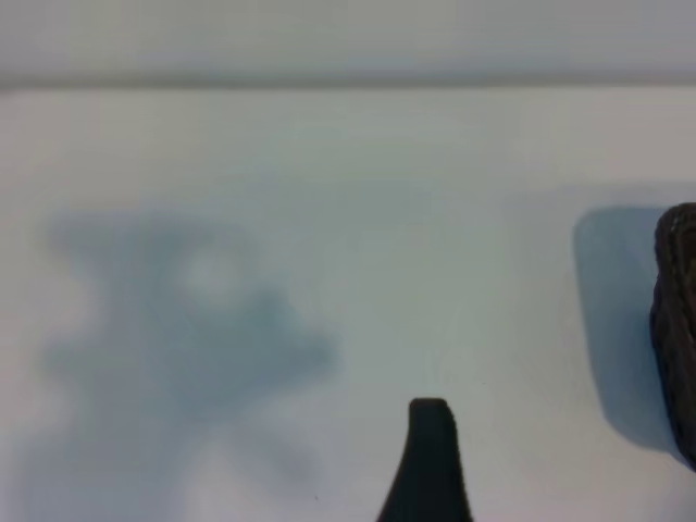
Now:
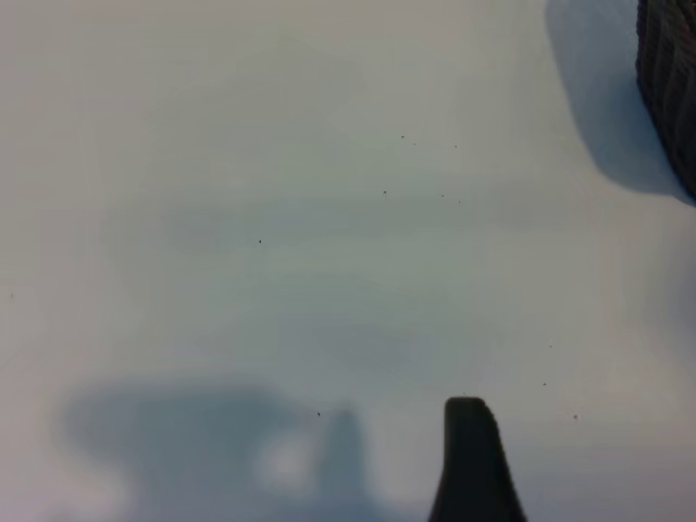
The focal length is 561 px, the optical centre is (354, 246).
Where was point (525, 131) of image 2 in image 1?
[542, 368]
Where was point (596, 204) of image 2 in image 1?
[598, 460]
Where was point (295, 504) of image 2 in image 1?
out of view
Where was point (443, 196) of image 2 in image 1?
[462, 438]
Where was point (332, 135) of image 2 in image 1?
[367, 358]
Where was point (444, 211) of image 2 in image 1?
[462, 456]
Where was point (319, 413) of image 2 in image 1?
out of view
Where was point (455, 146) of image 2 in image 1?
[477, 381]
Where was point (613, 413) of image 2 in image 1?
out of view
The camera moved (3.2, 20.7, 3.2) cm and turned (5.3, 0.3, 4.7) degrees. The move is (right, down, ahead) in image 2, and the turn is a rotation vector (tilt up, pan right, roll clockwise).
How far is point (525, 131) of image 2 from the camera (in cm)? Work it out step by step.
Same point in image 1: (542, 368)
Lens distortion: small
Corrected for the turn = (542, 368) rotated by (-5.3, -0.3, -4.7) degrees = (555, 407)
Parallax in y = 407 - 131 = 276 px
Pixels from centre = 407 - 246 = 161 px
Depth = (focal length · move down - pixels from centre · move ahead) / parallax = (561 · 20.7 - 161 · 3.2) / 276 = (11612.7 - 515.2) / 276 = 11097.5 / 276 = 40.2 cm
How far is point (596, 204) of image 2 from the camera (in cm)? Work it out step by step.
Same point in image 1: (598, 460)
Lens distortion: small
Corrected for the turn = (598, 460) rotated by (-5.3, -0.3, -4.7) degrees = (623, 499)
Parallax in y = 499 - 204 = 295 px
Pixels from centre = 499 - 246 = 253 px
Depth = (focal length · move down - pixels from centre · move ahead) / parallax = (561 · 20.7 - 253 · 3.2) / 295 = (11612.7 - 809.6) / 295 = 10803.1 / 295 = 36.6 cm
